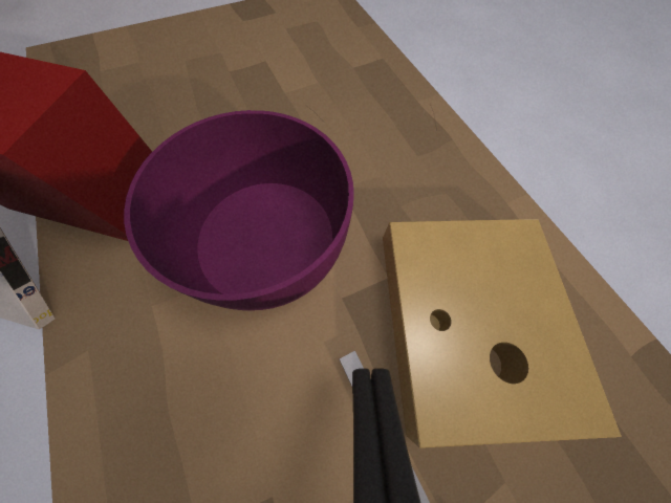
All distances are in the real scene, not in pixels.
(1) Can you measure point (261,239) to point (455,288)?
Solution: 12 cm
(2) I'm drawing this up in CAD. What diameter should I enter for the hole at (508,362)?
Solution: 2 cm
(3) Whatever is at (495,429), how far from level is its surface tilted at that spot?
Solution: 0°
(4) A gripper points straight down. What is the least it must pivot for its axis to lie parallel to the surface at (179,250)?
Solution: 11°
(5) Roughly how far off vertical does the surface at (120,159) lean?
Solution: 0°
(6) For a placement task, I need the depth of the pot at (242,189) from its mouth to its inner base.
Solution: 5 cm
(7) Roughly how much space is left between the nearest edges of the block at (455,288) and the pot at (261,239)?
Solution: 3 cm
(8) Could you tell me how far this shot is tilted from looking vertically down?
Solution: 23°
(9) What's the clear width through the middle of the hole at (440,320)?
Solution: 1 cm
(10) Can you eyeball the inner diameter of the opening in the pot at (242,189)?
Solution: 10 cm
